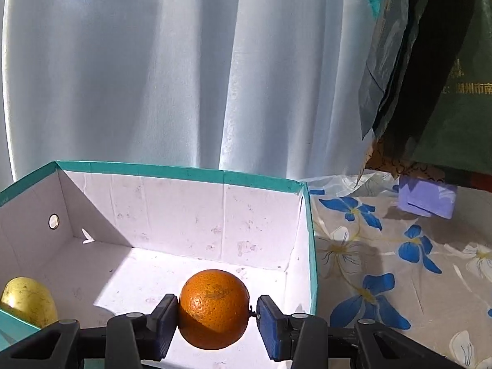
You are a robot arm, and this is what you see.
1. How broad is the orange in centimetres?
3.1cm or so.
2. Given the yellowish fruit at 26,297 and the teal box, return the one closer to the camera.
Looks like the yellowish fruit.
